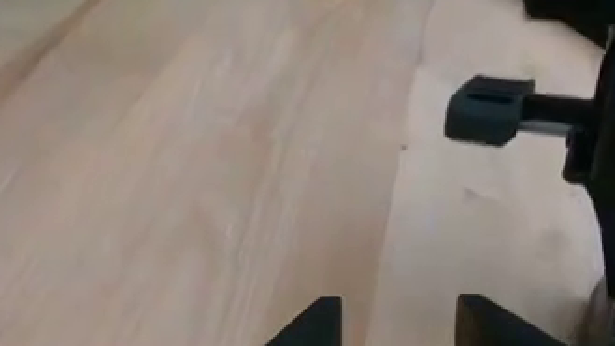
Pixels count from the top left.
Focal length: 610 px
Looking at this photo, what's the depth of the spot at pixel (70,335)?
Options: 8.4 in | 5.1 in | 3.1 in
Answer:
8.4 in
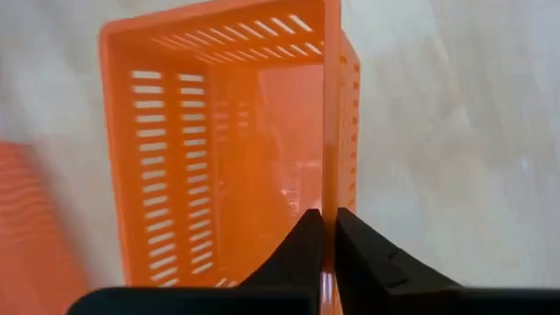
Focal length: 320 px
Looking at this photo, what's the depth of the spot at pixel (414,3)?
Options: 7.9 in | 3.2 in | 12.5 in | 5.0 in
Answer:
7.9 in
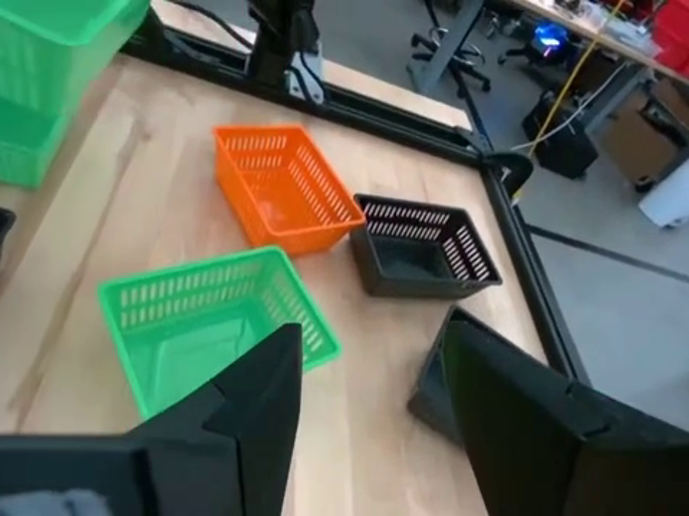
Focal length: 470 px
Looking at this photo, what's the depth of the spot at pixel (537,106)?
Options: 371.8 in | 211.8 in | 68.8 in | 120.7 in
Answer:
120.7 in
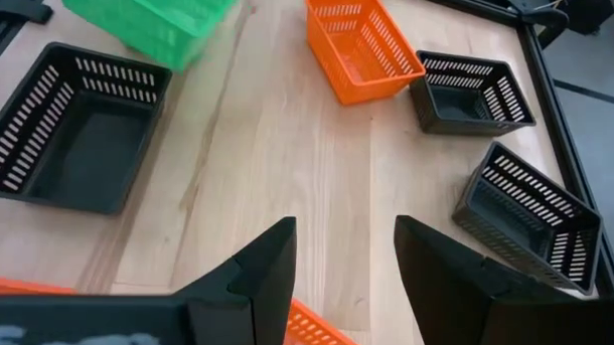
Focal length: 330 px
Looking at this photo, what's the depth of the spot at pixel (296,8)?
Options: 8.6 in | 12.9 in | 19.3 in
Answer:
19.3 in
